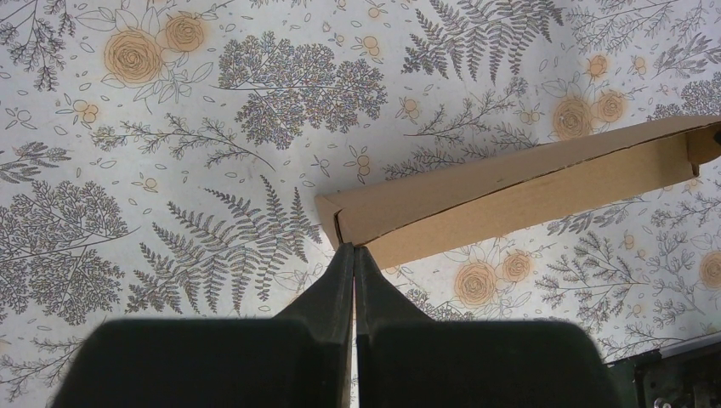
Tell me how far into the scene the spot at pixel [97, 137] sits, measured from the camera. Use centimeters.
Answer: Close to 26.5 centimeters.
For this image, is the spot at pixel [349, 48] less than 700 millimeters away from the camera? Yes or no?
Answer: yes
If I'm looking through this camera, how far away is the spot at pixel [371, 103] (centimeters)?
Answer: About 29.8 centimeters.
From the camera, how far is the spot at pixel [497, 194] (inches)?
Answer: Estimated at 6.8 inches.
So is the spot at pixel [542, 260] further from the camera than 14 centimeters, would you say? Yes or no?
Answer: yes
